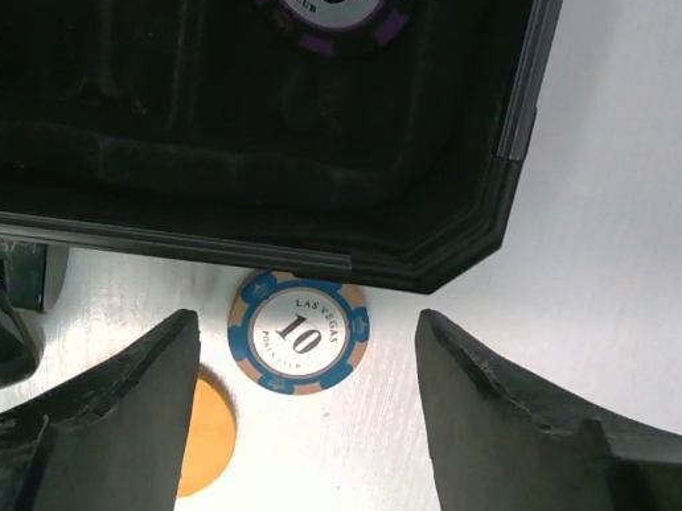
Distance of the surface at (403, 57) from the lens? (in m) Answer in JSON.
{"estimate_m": 0.113}
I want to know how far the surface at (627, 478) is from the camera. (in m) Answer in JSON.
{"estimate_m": 0.051}
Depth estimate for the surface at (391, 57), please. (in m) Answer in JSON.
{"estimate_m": 0.116}
